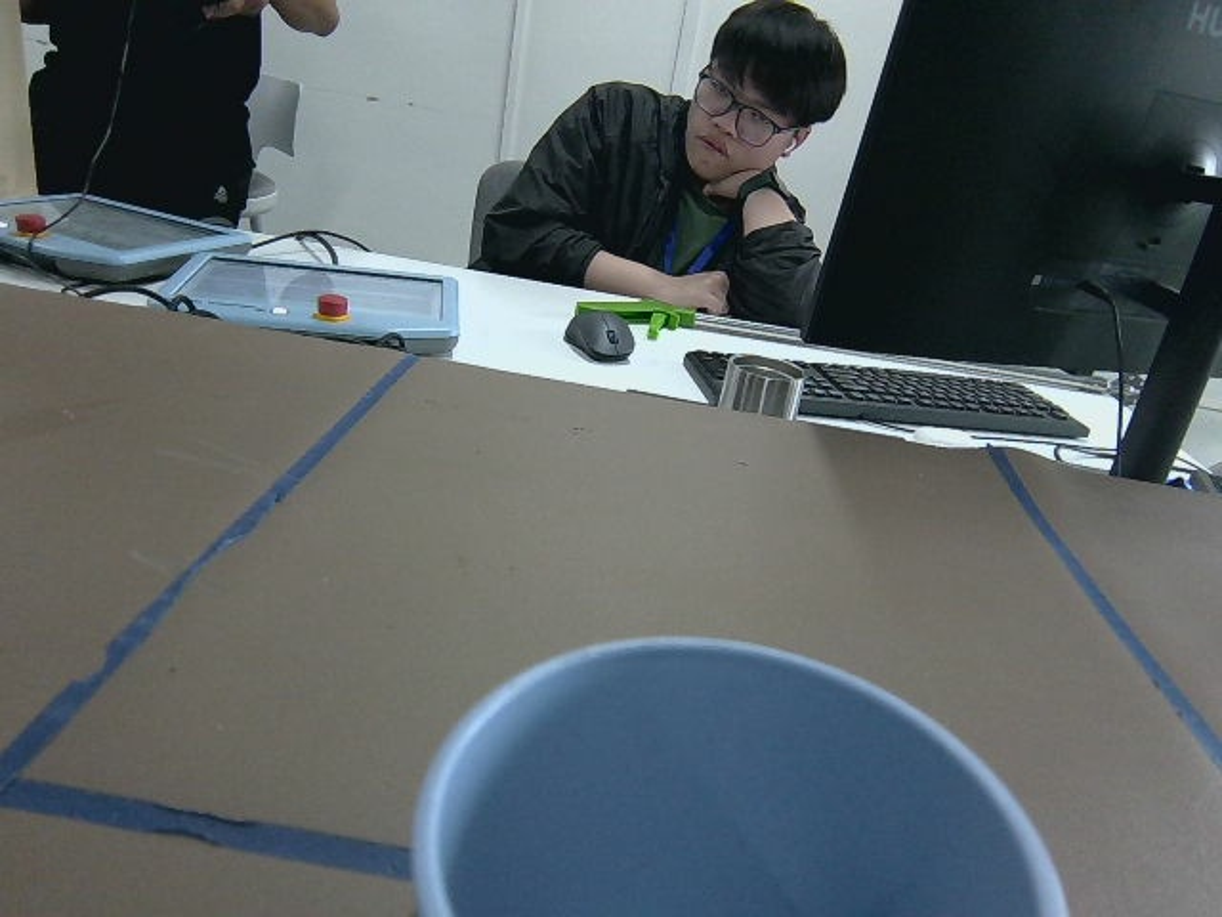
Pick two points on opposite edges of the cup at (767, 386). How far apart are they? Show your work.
Physical size ≈ 5.6 cm
Edges: (724, 379), (801, 392)
Size in the image = √((801 − 724)² + (392 − 379)²) = 78 px
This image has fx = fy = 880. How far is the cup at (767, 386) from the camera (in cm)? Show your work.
Distance from the camera = focal length × physical size / size in the image = 880 × 5.6 / 78 = 63.2 cm
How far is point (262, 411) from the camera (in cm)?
49.0
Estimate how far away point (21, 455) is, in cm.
40.6
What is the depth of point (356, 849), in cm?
24.3
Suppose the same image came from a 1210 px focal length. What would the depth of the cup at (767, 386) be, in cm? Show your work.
Distance from the camera = focal length × physical size / size in the image = 1210 × 5.6 / 78 = 86.9 cm
